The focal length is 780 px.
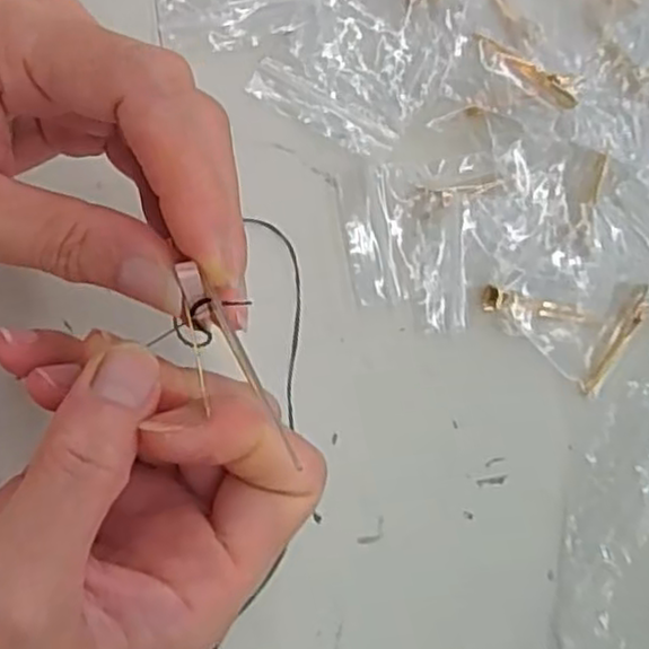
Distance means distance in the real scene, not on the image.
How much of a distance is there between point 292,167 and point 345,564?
0.140 m

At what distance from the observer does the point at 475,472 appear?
0.290 meters

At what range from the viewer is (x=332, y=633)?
10.94 inches

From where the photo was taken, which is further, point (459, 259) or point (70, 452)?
point (459, 259)

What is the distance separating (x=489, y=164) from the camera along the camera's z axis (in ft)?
0.956

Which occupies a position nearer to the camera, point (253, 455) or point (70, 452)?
point (70, 452)

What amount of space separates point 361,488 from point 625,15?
20.2 cm

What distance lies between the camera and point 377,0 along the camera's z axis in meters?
0.292

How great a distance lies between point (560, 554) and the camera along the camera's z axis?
29.1 cm

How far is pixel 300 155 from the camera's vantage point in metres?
0.288

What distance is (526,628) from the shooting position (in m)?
0.288

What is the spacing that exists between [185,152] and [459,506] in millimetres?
178

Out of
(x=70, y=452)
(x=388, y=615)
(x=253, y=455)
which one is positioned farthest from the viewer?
(x=388, y=615)

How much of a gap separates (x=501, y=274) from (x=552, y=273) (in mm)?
17

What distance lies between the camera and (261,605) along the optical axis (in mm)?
273

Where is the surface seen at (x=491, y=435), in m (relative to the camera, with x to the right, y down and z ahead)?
(0.057, 0.037, 0.291)

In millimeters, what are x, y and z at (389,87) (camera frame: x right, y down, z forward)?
(24, -89, 289)

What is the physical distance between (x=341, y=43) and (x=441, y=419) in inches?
5.62

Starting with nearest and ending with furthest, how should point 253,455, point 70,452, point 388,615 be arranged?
point 70,452 → point 253,455 → point 388,615

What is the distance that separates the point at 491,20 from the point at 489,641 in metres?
0.220

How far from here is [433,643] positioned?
0.928 ft

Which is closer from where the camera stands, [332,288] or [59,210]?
[59,210]

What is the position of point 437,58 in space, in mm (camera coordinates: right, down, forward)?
(42, -101, 292)
